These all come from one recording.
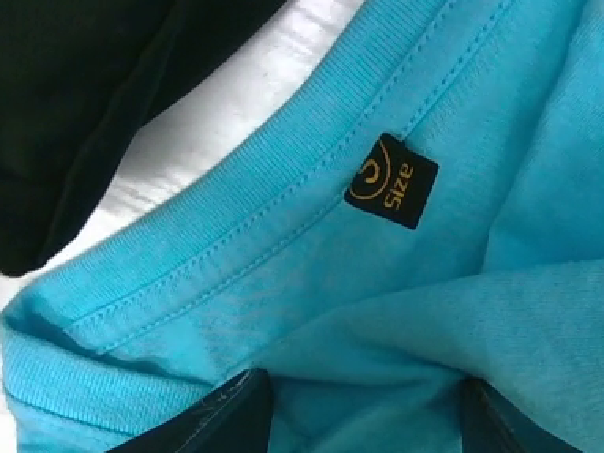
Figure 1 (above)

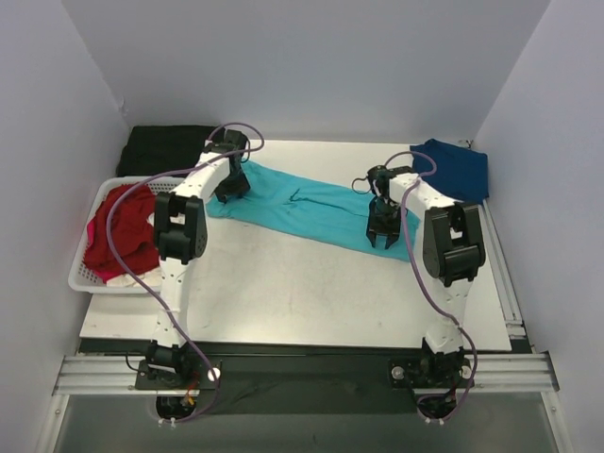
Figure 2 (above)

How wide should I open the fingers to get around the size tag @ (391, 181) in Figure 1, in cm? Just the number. 1.5
